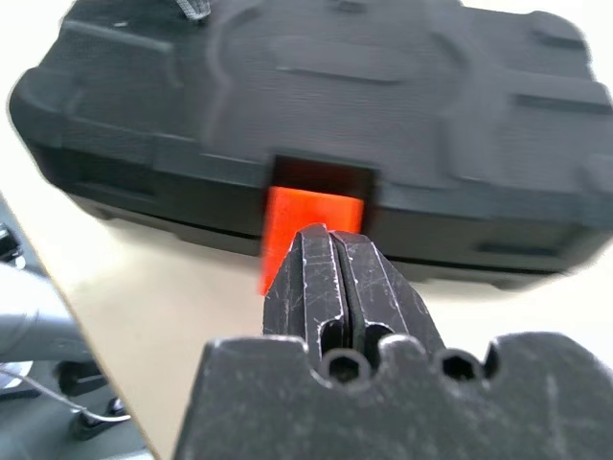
From the viewpoint of this photo, the point at (113, 106) is fourteen centimetres away.
Relative to the camera, the point at (511, 214) sits at a depth of thirteen centimetres.
The distance from the camera to the point at (148, 106) comes out to fourteen centimetres.
Measured from the camera, the closer of the point at (110, 57) and the point at (40, 324) is the point at (110, 57).
Weighing the point at (39, 241) against the point at (223, 200) for camera distance, the nearer is the point at (223, 200).
The actual distance between the point at (40, 324) and the point at (39, 241) is close to twenty-eight centimetres.
The segment joining the point at (113, 106) and the point at (110, 57) has a length of three centimetres.
